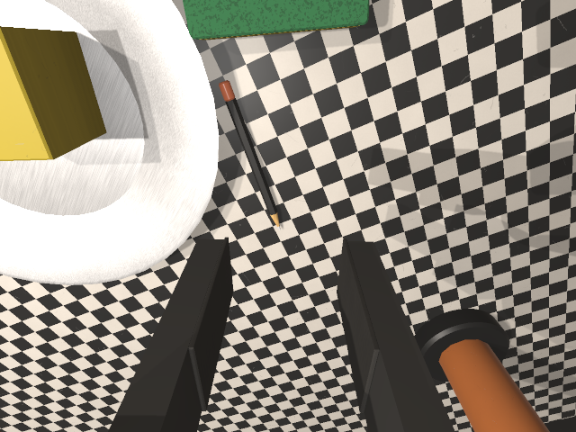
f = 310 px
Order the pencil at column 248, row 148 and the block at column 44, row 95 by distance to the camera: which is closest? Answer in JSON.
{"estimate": "block"}
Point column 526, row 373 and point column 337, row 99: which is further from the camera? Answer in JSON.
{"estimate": "point column 526, row 373"}
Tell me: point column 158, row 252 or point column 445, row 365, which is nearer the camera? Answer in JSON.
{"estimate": "point column 158, row 252"}
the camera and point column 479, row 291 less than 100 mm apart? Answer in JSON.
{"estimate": false}
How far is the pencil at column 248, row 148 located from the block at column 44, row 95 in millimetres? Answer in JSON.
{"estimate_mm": 111}
